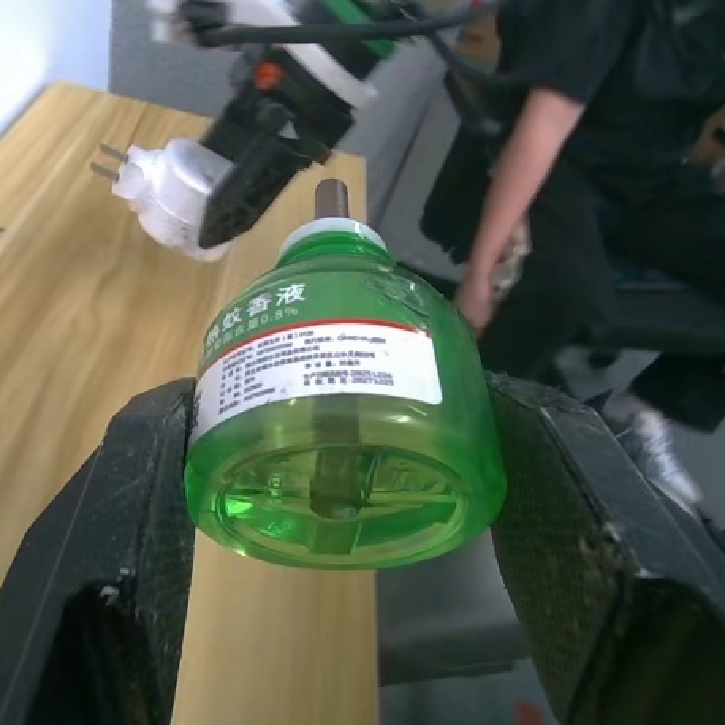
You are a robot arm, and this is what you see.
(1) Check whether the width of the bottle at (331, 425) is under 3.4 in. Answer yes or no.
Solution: Yes
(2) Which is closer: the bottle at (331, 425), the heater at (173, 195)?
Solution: The bottle
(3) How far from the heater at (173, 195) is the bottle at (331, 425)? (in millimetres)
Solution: 259 mm
